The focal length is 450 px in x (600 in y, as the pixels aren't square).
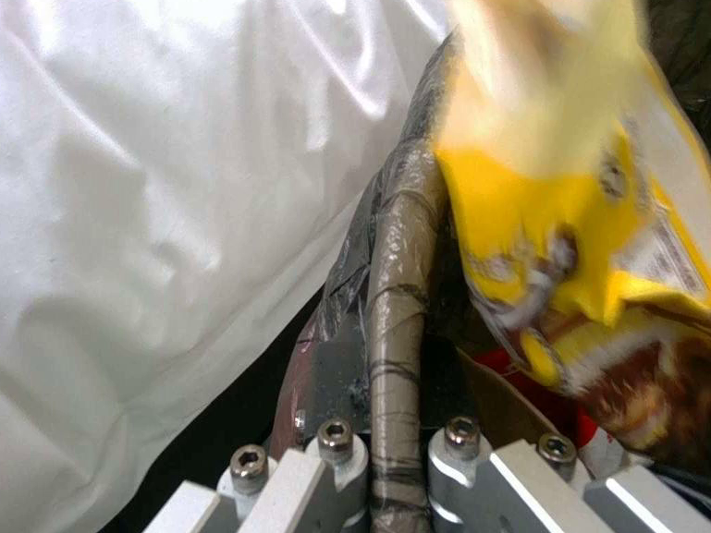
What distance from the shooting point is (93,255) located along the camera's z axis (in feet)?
0.720

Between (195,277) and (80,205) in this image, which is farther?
(195,277)

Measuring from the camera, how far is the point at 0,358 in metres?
0.185

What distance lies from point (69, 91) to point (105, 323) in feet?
0.285

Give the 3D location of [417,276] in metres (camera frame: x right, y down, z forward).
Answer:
(0.016, 0.002, 0.118)

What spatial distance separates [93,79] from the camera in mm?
216

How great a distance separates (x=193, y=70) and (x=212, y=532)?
0.714 feet

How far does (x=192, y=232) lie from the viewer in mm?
264

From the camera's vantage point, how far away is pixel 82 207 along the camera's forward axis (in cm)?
21.3

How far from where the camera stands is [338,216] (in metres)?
0.372

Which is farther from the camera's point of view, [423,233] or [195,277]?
[195,277]

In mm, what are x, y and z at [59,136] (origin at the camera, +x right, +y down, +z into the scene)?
(-136, -45, 204)

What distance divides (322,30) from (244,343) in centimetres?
17.6

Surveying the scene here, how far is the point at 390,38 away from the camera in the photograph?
1.175 ft

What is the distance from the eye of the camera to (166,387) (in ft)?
0.934

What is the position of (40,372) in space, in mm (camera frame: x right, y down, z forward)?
(-147, 37, 202)

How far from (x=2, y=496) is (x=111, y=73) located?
15.5 centimetres

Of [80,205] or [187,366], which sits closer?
[80,205]

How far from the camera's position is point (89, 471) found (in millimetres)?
236

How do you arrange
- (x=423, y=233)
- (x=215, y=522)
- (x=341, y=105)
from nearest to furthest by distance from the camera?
(x=215, y=522) → (x=423, y=233) → (x=341, y=105)

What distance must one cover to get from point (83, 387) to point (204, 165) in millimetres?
112

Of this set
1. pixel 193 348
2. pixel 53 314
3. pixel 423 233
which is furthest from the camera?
pixel 193 348
